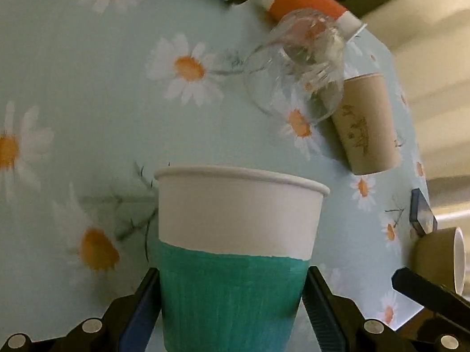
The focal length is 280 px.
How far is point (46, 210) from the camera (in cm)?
11.6
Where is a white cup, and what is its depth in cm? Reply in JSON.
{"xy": [237, 232], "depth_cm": 8.6}
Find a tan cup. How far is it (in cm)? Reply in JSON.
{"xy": [363, 123], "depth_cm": 21.6}
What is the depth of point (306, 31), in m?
0.18
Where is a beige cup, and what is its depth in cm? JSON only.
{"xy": [438, 260], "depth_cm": 27.8}
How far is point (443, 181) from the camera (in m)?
0.69
